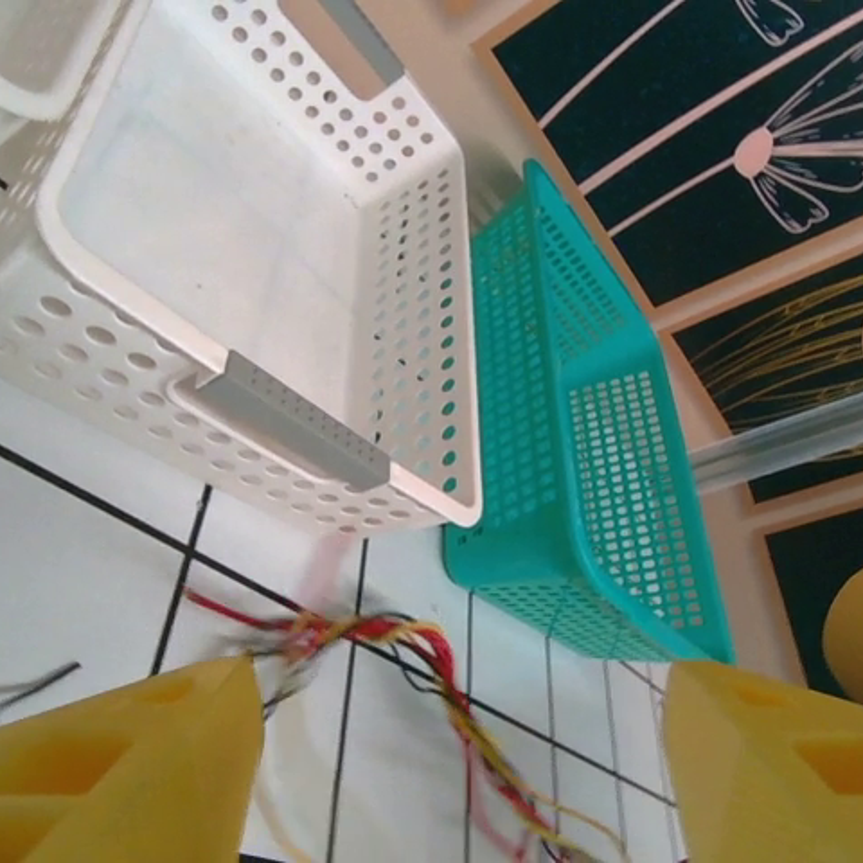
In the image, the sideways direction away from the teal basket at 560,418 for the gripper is left.
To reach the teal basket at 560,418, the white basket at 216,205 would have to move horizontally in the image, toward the right.
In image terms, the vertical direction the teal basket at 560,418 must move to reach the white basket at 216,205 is up.
